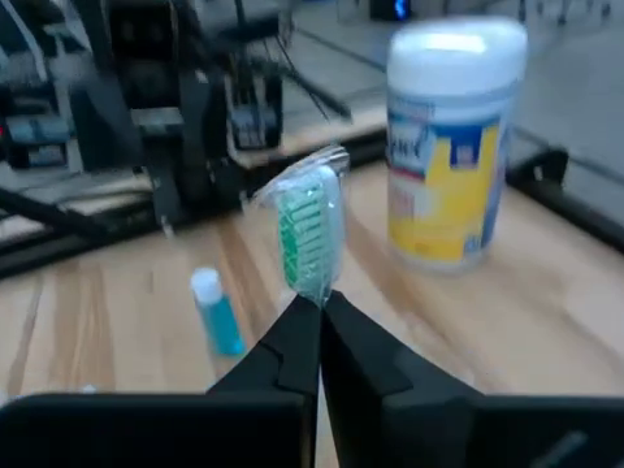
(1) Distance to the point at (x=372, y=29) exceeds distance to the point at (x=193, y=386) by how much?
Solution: 165.0 inches
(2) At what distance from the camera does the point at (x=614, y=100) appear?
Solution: 103.5 inches
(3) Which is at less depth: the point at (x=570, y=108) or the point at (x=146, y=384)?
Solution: the point at (x=146, y=384)
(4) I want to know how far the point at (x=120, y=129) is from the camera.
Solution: 9.6 inches
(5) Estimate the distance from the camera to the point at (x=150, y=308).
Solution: 17.3 inches
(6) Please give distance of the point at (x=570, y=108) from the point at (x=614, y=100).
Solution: 10.4 inches
